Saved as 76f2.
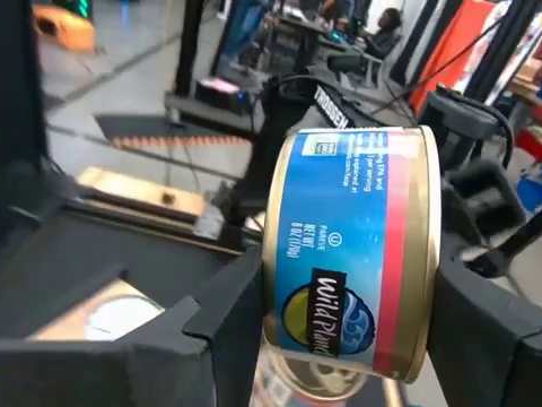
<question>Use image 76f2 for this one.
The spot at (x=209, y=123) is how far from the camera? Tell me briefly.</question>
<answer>113.8cm or so.</answer>
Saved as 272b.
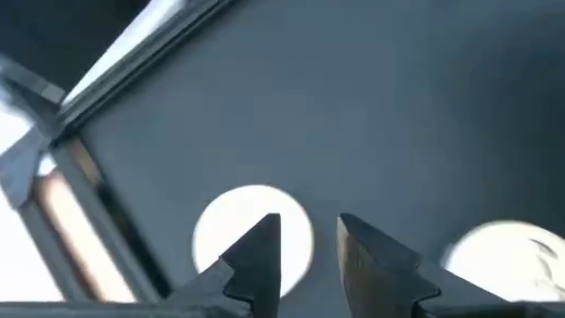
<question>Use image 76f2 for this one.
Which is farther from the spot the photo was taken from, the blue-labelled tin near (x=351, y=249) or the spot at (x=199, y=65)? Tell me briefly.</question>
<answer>The spot at (x=199, y=65), by depth.</answer>
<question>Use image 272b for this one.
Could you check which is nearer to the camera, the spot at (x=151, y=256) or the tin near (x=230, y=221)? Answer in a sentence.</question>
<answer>That's the tin near (x=230, y=221).</answer>
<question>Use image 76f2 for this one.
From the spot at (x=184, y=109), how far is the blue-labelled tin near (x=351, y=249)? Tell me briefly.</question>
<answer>Somewhere around 113.4cm.</answer>
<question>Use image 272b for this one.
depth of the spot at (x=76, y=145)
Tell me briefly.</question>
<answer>Around 34.0cm.</answer>
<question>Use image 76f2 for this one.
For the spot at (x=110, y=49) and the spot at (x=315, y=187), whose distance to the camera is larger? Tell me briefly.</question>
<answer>Farther: the spot at (x=110, y=49)</answer>
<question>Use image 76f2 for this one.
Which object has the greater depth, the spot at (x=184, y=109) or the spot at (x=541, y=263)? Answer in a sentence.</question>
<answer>That's the spot at (x=541, y=263).</answer>
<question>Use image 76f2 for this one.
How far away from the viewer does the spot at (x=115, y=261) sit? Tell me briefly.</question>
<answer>74.3cm or so.</answer>
